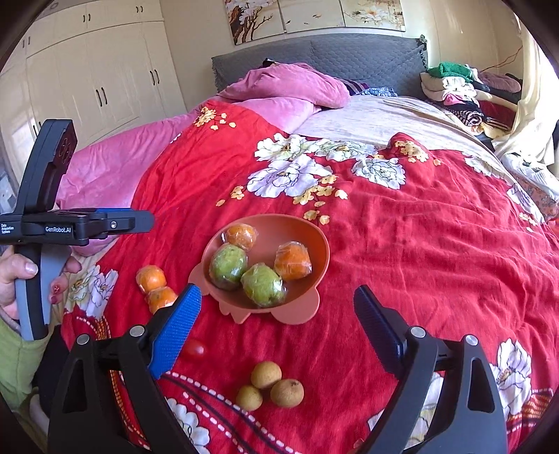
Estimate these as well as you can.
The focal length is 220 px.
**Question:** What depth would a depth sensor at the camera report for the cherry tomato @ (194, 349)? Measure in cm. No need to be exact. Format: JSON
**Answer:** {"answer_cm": 17}

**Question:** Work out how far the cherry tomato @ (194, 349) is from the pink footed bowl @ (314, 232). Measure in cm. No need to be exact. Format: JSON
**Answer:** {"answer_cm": 18}

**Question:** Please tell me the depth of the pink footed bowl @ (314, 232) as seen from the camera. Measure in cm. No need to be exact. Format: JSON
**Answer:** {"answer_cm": 25}

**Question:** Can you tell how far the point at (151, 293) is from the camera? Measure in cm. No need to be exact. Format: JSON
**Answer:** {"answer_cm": 22}

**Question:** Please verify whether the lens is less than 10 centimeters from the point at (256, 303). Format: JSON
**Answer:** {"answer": false}

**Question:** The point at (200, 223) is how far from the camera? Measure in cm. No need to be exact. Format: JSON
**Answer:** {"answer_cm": 33}

